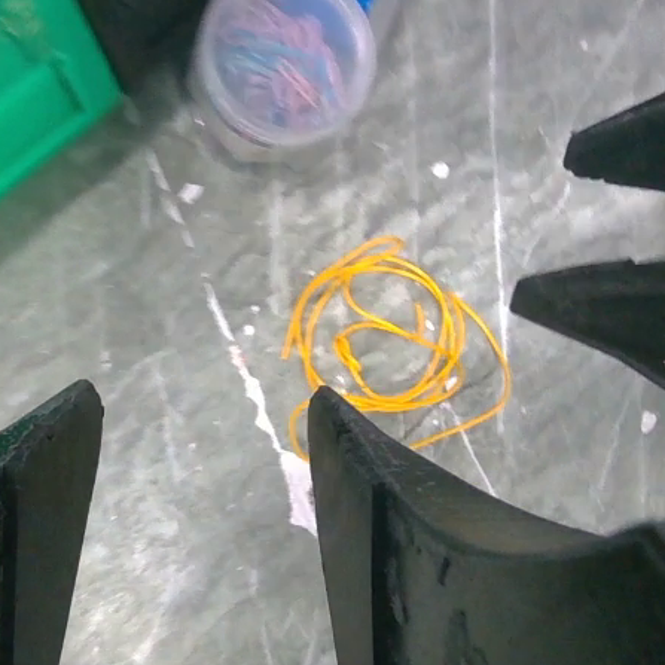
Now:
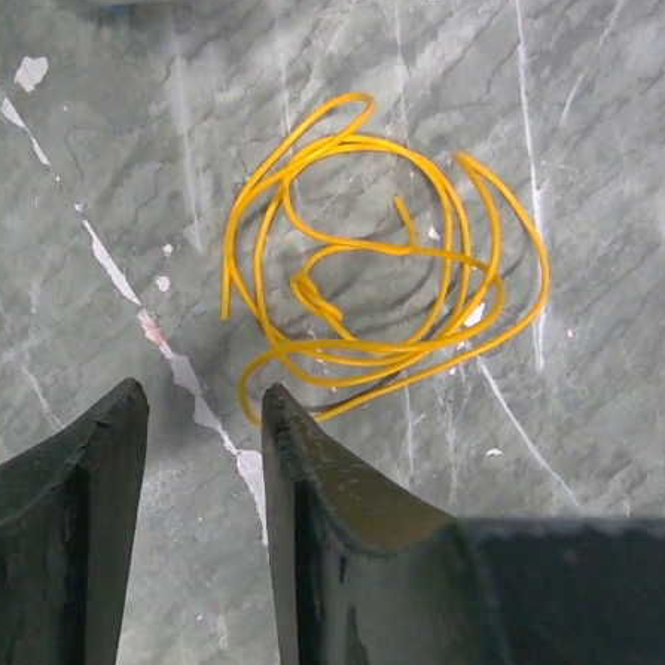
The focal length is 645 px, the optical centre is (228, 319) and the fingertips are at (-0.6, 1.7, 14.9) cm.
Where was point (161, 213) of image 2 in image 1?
[254, 285]
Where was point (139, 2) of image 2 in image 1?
[260, 162]
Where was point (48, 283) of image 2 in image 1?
[179, 318]
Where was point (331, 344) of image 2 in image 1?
[351, 388]
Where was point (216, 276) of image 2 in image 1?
[283, 331]
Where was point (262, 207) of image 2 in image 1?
[320, 292]
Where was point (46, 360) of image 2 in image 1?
[170, 367]
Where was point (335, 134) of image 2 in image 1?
[373, 256]
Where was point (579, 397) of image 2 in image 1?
[529, 458]
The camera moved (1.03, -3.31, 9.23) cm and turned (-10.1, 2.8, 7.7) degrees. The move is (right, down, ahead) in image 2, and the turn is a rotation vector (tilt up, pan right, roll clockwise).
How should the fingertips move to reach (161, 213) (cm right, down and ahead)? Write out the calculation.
In image 1: (254, 285)
Lens distortion: small
With the camera's turn undone = (254, 285) rotated by (10.1, -2.8, -7.7) degrees = (210, 168)
Shift in x = 210 - 161 = 49 px
Pixels from centre = 210 - 228 = -18 px
Depth = (focal length × move right - pixels from centre × move ahead) / shift = (645 × 1.03 - (-18) × 9.23) / 49 = (664.35 - (-166.14)) / 49 = 830.49 / 49 = 16.9 cm
Right of the camera = (x - centre x) × depth / focal length = (161 - 228) × 16.9 / 645 = -1.8 cm
Down from the camera = (y - centre y) × depth / focal length = (213 - 319) × 16.9 / 645 = -2.8 cm
Offset = (right, down, depth) - fingertips = (-1.8, -2.8, 16.9) - (-0.6, 1.7, 14.9) = (-1.2, -4.5, 2.0) cm
Between the fingers? no
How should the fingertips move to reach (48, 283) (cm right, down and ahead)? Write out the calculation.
In image 1: (179, 318)
Lens distortion: small
With the camera's turn undone = (179, 318) rotated by (10.1, -2.8, -7.7) degrees = (139, 212)
Shift in x = 139 - 48 = 91 px
Pixels from centre = 139 - 228 = -89 px
Depth = (focal length × move right - pixels from centre × move ahead) / shift = (645 × 1.03 - (-89) × 9.23) / 91 = (664.35 - (-821.47)) / 91 = 1485.82 / 91 = 16.3 cm
Right of the camera = (x - centre x) × depth / focal length = (48 - 228) × 16.3 / 645 = -4.5 cm
Down from the camera = (y - centre y) × depth / focal length = (283 - 319) × 16.3 / 645 = -0.9 cm
Offset = (right, down, depth) - fingertips = (-4.5, -0.9, 16.3) - (-0.6, 1.7, 14.9) = (-3.9, -2.6, 1.4) cm
Between the fingers? no
